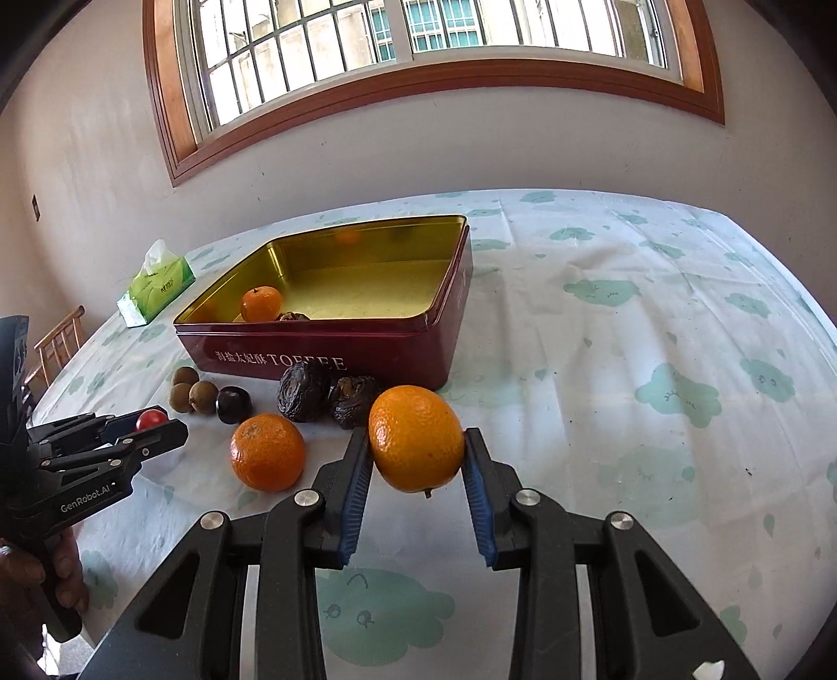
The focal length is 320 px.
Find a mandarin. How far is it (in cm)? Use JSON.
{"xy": [416, 438], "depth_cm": 10.3}
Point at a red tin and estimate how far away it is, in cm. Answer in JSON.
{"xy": [325, 361], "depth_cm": 19.1}
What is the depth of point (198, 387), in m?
0.19
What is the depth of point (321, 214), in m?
0.59
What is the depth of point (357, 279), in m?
0.32
